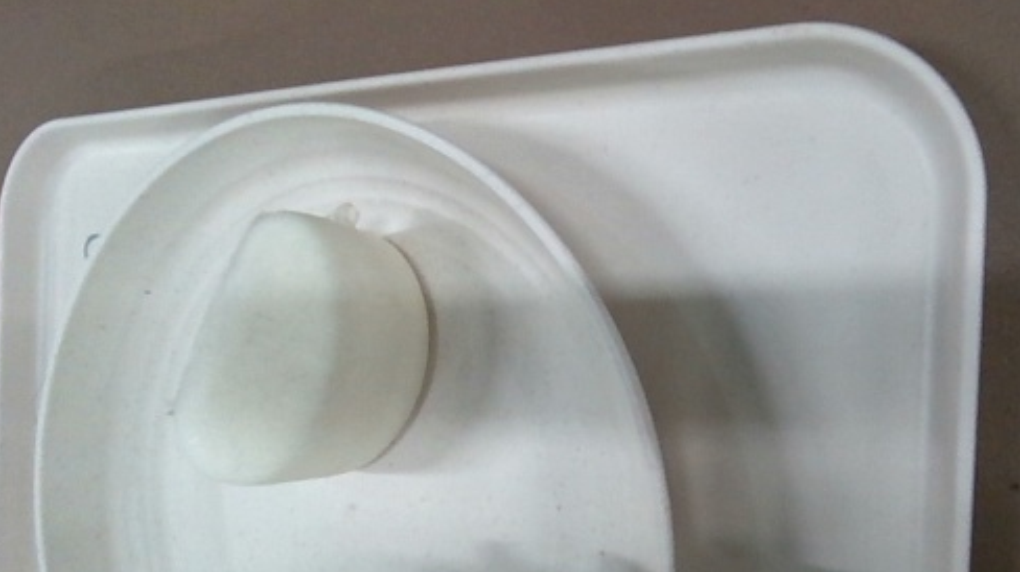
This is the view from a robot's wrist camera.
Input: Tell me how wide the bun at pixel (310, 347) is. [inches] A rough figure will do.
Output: 2 inches
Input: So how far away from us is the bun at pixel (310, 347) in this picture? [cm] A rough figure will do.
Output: 17 centimetres
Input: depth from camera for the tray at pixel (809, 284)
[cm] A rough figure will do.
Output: 17 centimetres
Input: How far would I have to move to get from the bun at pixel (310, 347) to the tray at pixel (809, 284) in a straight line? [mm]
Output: 105 millimetres
